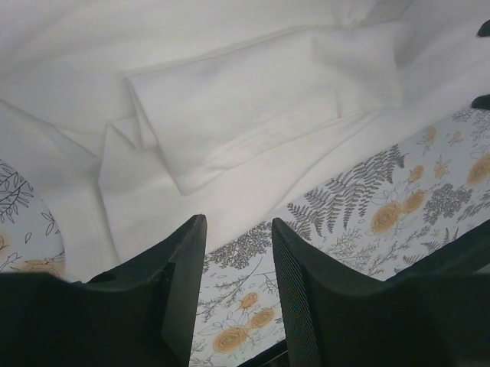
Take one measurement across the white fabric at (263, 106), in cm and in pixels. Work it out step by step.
Physical span ~ 16.4 cm
Endpoints: (156, 136), (397, 70)
Span in pixels = sqrt((397 - 156)**2 + (136 - 70)**2) = 250 px
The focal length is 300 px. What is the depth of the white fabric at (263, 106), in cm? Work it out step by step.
Depth = focal length * physical span / span in pixels = 300 * 16.4 / 250 = 19.7 cm
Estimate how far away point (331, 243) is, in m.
0.313
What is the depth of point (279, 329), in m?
0.351
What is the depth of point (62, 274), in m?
0.212
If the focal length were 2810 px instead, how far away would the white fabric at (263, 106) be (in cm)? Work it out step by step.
Depth = focal length * physical span / span in pixels = 2810 * 16.4 / 250 = 184.3 cm
